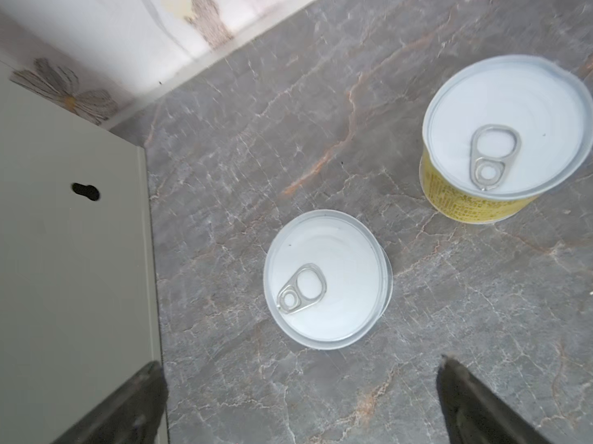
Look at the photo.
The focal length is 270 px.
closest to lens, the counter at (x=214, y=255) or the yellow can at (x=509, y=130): the yellow can
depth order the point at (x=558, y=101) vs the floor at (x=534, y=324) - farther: the floor at (x=534, y=324)
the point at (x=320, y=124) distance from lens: 25.2 cm
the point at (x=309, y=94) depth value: 26.2 cm
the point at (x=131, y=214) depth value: 28.8 cm
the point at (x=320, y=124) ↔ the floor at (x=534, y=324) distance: 20.8 cm
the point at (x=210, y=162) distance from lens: 29.2 cm
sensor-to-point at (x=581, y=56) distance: 18.6 cm
